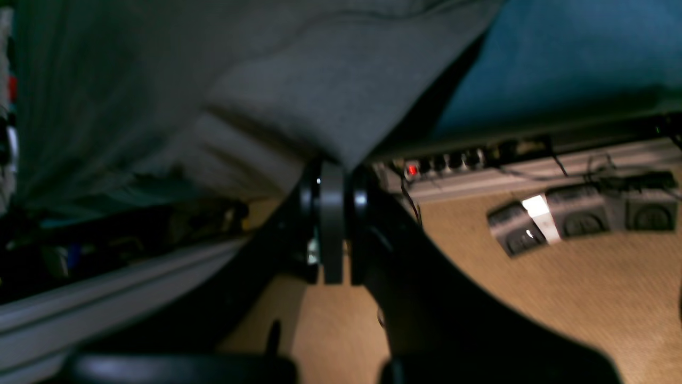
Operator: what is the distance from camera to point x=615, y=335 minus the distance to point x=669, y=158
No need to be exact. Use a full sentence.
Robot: Measured from the camera, point x=615, y=335 sits behind point x=669, y=158 by 13 cm.
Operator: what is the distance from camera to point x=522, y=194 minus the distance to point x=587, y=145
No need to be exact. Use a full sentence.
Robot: Measured from the camera, point x=522, y=194 sits behind point x=587, y=145 by 12 cm.
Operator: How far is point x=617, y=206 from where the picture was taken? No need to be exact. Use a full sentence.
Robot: Point x=617, y=206 has a depth from the camera of 63 cm.
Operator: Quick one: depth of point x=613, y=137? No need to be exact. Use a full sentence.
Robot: Point x=613, y=137 has a depth from the camera of 60 cm.
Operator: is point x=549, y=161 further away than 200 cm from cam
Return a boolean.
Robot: false
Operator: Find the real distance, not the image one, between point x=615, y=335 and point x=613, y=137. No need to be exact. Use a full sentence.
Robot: Measured point to point, point x=615, y=335 and point x=613, y=137 are 47 cm apart.
